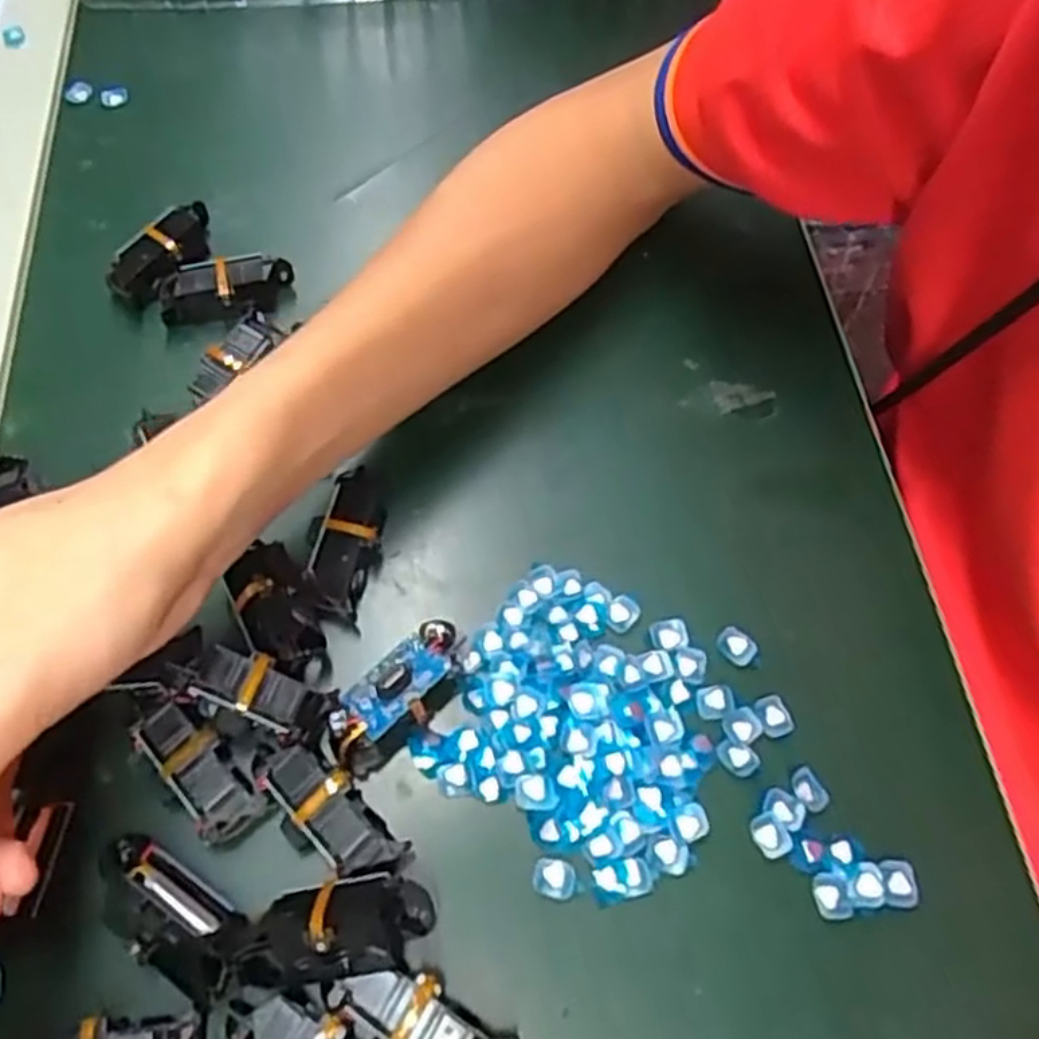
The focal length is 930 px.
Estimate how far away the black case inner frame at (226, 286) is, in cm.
39.5
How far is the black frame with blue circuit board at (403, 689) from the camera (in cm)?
30.8
